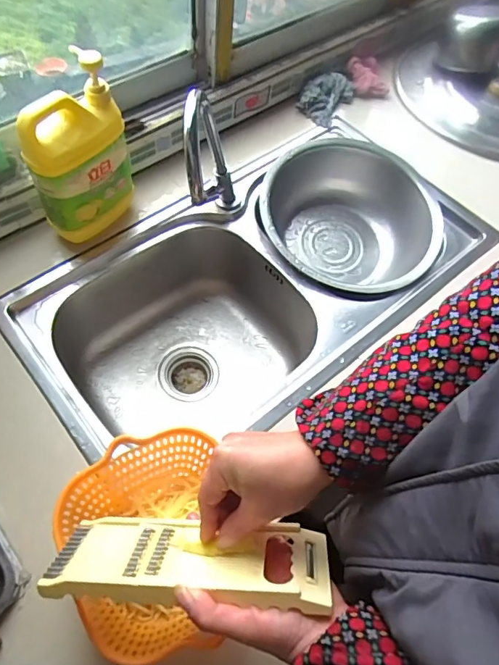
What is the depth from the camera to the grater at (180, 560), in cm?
41.0
